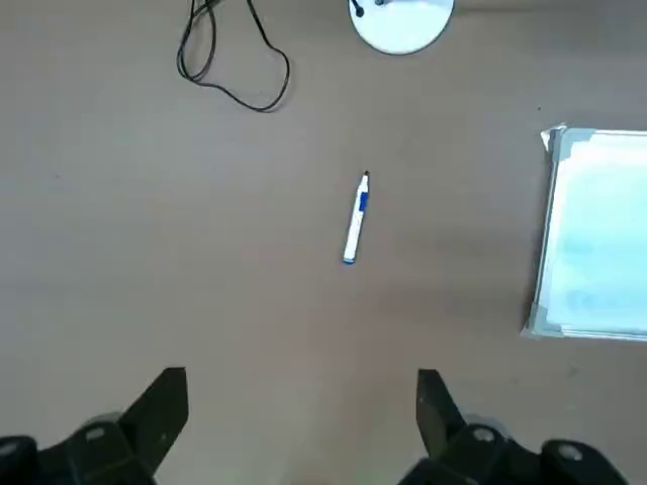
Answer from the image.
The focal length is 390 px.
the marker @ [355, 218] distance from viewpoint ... 0.570 metres.
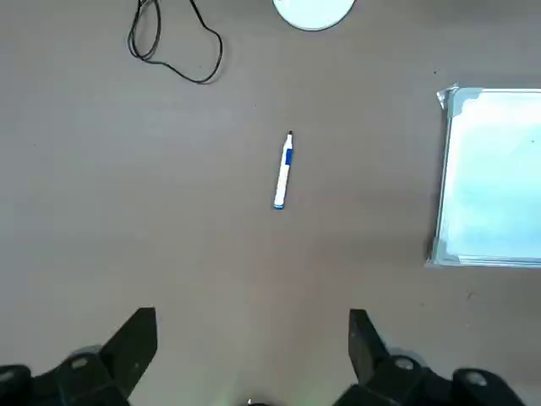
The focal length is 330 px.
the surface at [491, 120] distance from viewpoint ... 0.526 metres.
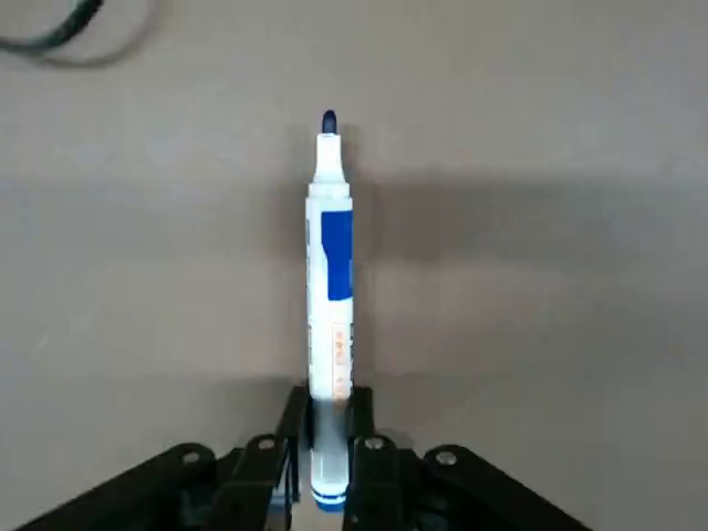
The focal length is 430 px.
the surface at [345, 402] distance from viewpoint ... 0.143 metres.
